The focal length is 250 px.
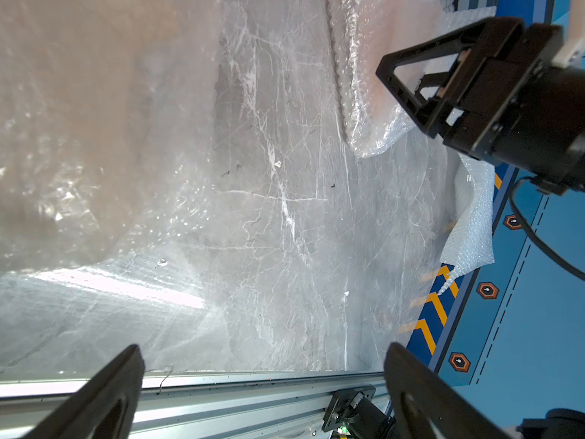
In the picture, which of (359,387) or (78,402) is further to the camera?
(359,387)

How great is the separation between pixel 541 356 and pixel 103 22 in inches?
36.94

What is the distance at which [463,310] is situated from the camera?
0.749 metres

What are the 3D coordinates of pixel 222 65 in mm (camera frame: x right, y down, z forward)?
(-49, -100, 168)

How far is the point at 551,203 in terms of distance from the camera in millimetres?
736

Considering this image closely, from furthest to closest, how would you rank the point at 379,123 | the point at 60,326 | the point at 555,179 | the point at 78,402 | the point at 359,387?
1. the point at 359,387
2. the point at 379,123
3. the point at 555,179
4. the point at 60,326
5. the point at 78,402

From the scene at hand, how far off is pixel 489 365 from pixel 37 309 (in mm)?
892

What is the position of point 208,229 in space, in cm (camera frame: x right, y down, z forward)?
(-6.9, 0.7, 19.4)

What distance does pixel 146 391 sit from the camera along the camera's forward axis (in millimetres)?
194

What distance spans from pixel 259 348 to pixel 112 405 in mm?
227

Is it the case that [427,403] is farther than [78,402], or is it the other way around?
[427,403]

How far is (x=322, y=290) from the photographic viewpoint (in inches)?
13.48

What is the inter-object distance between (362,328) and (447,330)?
42.1cm

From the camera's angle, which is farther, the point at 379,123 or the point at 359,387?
the point at 359,387

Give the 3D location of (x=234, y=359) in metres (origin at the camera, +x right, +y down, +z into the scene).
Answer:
(-0.062, 0.137, 0.256)

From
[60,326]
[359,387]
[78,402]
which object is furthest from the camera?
[359,387]

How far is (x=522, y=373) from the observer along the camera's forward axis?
65.3cm

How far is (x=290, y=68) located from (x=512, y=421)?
85.8 centimetres

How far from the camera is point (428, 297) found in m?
0.801

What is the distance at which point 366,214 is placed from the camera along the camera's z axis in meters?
0.370

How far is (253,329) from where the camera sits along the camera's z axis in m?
0.264

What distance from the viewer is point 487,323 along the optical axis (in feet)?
2.347

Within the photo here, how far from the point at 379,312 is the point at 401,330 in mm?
193
